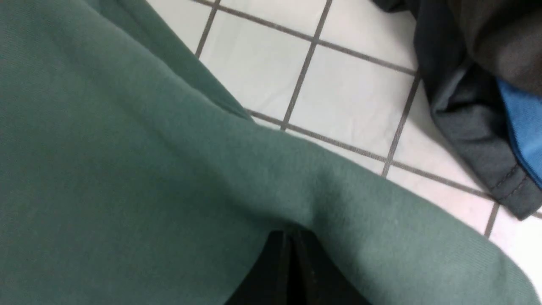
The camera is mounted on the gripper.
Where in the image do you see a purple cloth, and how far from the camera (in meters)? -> I'd need a view that shows the purple cloth, and this one doesn't.
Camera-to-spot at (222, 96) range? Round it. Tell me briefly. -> The spot at (222, 96) sits about 0.17 metres away.
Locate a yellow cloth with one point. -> The camera can't see the yellow cloth from here.
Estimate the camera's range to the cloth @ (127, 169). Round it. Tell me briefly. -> 0.16 metres, roughly.
